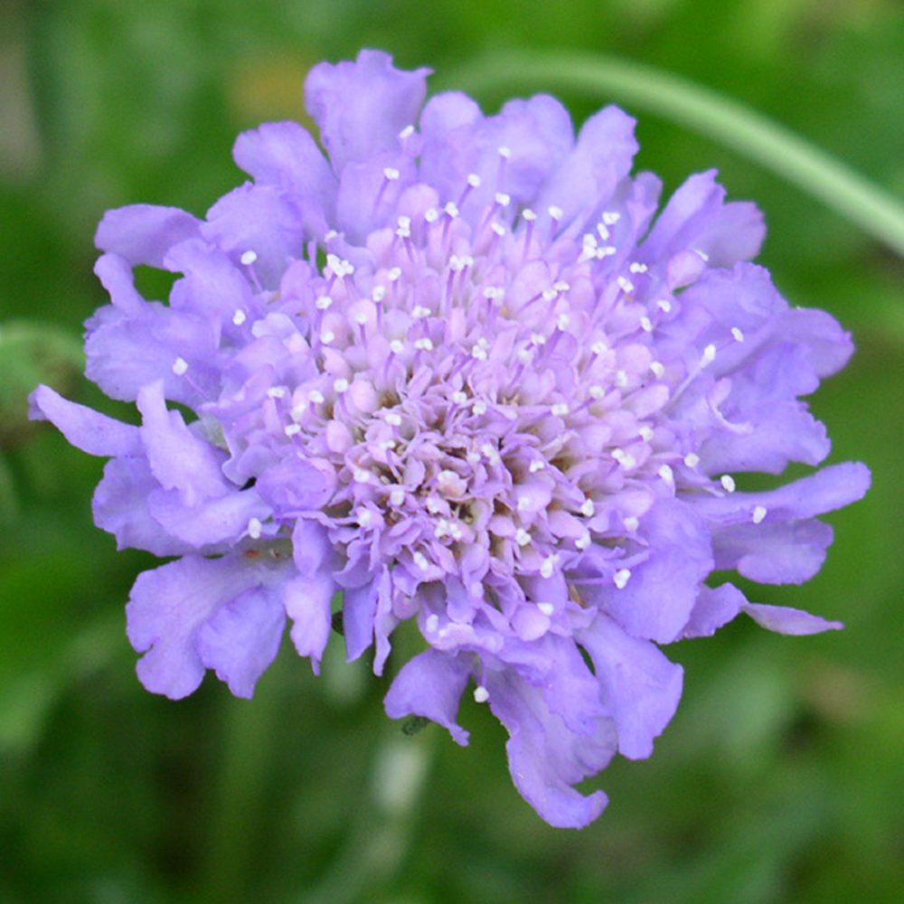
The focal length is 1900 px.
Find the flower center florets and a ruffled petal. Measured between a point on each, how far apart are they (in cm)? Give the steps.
Flower center florets: pixel (478, 393), depth: about 11.6 cm
Ruffled petal: pixel (549, 752), depth: about 11.3 cm
Gap in the image plane: about 2.2 cm
Depth gap = 11.6 - 11.3 = 0.3 cm
Straight-line distance = sqrt(gap in the image plane^2 + depth gap^2) = sqrt(2.2^2 + 0.3^2) = 2.2 cm
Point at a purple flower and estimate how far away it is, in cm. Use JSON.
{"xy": [456, 418], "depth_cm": 11.6}
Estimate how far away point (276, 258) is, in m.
0.119
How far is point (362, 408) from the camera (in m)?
0.116
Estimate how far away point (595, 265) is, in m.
0.122
